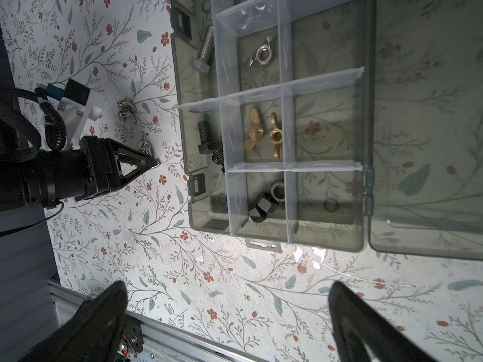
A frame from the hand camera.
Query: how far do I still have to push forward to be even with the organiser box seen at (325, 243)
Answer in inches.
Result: 3.6 inches
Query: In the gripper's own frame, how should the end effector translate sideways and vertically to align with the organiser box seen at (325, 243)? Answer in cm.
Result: 9.8 centimetres to the right, then 5.9 centimetres down
